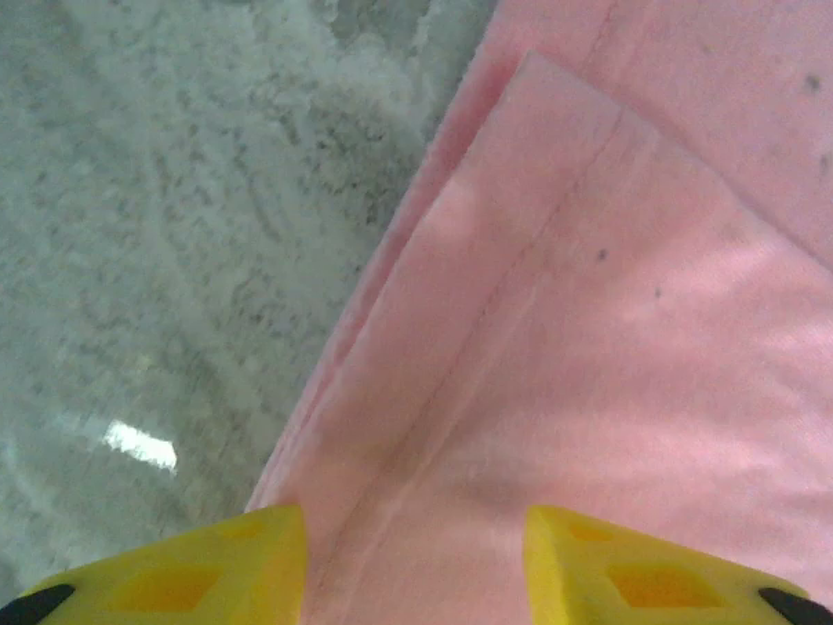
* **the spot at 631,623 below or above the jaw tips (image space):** below
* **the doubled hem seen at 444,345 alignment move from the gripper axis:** 1 cm to the right, 3 cm up
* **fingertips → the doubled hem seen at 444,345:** 3 cm
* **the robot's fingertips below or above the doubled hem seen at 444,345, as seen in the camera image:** below
